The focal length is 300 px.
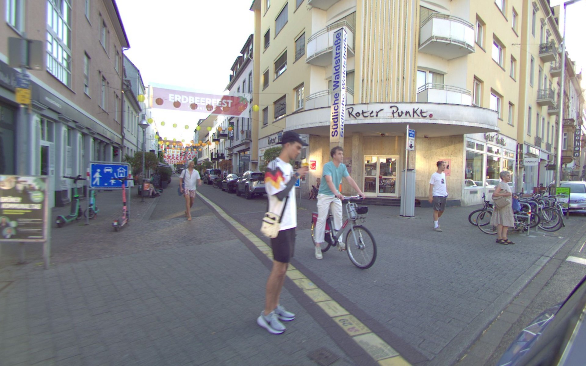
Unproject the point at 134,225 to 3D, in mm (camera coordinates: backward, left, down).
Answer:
(-7381, 3777, 1089)

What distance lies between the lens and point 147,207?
36.0 ft

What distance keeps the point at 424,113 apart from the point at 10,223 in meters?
13.0

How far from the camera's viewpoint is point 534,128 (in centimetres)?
2609

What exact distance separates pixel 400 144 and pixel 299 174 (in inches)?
581

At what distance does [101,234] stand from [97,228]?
794 millimetres

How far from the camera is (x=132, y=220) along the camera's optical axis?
8056 mm

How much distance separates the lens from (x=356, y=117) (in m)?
13.1

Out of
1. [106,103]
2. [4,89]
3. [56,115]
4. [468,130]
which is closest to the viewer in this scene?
[4,89]

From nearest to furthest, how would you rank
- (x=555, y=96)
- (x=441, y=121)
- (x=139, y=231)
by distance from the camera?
(x=139, y=231) → (x=441, y=121) → (x=555, y=96)

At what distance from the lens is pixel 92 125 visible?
15.3 metres

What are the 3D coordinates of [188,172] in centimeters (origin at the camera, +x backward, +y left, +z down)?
(-929, 308, -22)

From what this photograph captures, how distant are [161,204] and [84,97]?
6.59 metres

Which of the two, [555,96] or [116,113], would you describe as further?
[555,96]

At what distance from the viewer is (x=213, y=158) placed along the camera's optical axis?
171 ft

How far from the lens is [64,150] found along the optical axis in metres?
11.3

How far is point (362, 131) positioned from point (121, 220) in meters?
12.0

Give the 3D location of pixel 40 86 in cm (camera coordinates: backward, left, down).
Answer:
(-919, 753, -273)

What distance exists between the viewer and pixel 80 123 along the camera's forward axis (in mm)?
13039

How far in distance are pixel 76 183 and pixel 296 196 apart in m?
7.52

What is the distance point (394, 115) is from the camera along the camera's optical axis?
12.7 meters

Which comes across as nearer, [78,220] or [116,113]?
[78,220]

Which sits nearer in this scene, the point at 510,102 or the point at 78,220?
the point at 78,220
